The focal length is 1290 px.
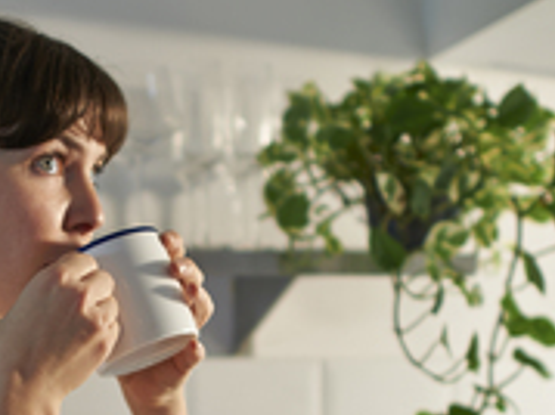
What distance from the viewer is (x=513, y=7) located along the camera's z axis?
181 cm

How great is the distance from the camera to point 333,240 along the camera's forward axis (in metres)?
1.69

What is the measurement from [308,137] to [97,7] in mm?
461

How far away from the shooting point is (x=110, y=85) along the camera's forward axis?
0.97 meters

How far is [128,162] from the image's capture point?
178 centimetres

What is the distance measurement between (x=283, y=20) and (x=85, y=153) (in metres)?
1.13

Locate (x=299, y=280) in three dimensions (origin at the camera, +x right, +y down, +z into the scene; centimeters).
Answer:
(3, 11, 199)

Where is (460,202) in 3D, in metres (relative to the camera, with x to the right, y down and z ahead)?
(0.22, -0.01, 1.64)

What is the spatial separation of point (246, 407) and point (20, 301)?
1.12 metres

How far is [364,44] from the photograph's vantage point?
208 centimetres

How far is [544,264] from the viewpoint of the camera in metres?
2.09

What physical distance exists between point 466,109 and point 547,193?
153mm

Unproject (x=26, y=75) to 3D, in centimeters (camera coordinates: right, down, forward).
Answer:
(-18, -9, 91)

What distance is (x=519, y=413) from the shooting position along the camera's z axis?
6.58 ft

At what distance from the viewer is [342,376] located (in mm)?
1979

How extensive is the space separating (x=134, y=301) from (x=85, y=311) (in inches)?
2.1

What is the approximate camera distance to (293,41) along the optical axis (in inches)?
80.6
